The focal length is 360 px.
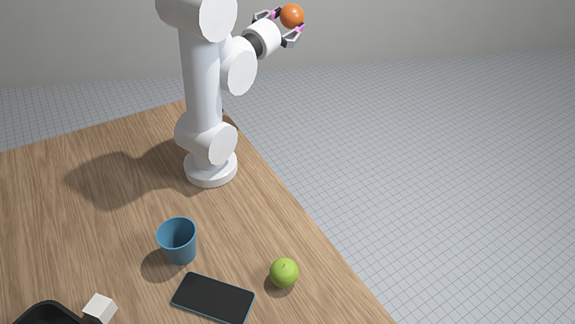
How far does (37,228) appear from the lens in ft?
2.74

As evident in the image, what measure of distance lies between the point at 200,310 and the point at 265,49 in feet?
1.98

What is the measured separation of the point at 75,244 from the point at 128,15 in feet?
7.16

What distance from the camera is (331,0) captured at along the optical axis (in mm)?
2721

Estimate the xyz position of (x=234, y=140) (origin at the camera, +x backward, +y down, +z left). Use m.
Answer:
(-0.911, -0.052, 0.133)

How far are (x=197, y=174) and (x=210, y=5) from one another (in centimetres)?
41.9

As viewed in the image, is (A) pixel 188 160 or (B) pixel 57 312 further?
(A) pixel 188 160

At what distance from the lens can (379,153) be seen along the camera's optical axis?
7.634 ft

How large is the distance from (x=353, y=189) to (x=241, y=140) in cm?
117.4

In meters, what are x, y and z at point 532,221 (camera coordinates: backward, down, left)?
(-1.969, 0.327, -1.340)

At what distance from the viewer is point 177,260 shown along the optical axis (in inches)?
29.64

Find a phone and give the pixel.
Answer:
[214, 299]

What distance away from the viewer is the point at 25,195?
0.90 meters

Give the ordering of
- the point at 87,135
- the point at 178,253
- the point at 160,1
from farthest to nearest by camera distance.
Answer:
the point at 87,135 > the point at 178,253 > the point at 160,1

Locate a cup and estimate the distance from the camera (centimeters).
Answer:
(176, 237), 79.7 centimeters

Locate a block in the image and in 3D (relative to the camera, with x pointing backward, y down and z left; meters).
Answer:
(100, 309), at (-0.669, 0.270, 0.342)

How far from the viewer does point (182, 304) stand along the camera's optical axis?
0.71 metres

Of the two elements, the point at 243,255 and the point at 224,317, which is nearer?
the point at 224,317

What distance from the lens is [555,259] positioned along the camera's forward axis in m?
1.80

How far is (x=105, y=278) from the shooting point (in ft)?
2.47
